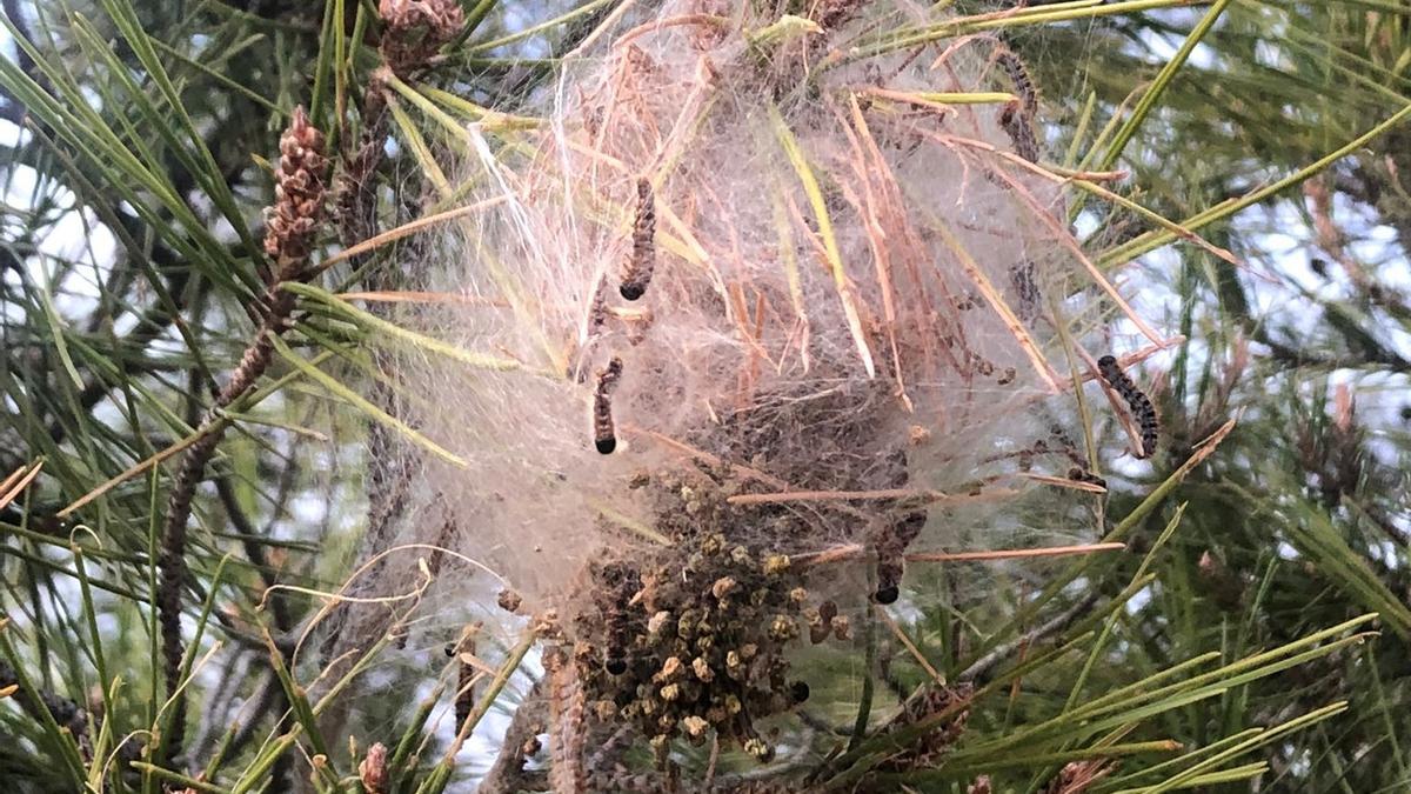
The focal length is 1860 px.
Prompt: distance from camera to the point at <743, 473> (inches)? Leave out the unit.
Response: 17.3

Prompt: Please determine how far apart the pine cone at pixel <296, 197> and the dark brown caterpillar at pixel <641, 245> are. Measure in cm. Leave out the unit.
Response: 10.1

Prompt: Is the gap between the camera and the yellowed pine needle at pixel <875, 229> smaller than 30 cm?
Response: No.

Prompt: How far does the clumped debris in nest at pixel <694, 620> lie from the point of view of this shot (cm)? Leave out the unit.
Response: 43.1

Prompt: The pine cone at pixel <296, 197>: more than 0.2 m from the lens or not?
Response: Yes.

